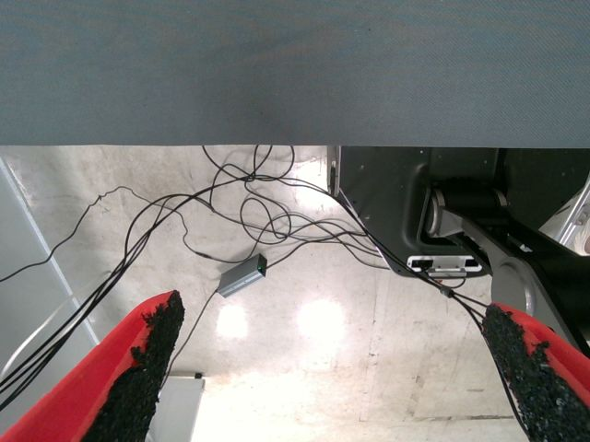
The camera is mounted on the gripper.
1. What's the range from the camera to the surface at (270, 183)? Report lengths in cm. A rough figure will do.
roughly 124 cm
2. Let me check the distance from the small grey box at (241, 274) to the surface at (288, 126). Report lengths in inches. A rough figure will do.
roughly 48 in
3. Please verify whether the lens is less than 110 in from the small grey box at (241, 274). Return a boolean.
true
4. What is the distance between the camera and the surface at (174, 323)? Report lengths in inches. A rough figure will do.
roughly 4 in
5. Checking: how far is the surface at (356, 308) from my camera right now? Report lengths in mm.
roughly 1610 mm
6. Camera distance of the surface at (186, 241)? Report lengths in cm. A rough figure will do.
roughly 140 cm
